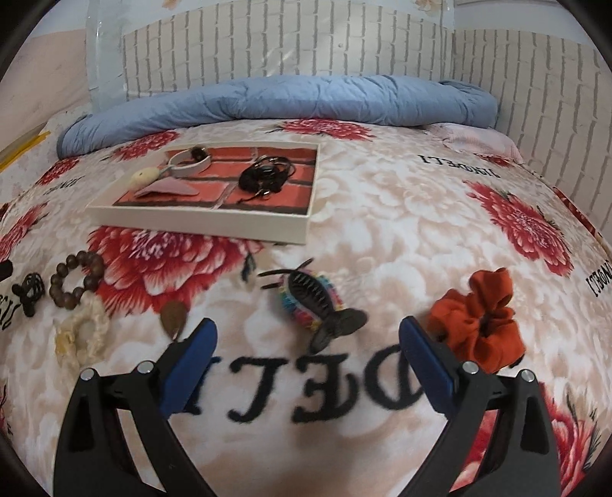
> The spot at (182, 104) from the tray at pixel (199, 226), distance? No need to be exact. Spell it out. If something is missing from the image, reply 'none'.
seventy-one centimetres
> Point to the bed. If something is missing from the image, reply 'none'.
(402, 229)
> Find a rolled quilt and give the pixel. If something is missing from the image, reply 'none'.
(287, 99)
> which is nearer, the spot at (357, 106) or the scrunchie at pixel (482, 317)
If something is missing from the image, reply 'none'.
the scrunchie at pixel (482, 317)
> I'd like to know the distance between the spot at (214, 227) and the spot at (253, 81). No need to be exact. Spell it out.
seventy-nine centimetres
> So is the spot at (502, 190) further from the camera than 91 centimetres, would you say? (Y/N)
N
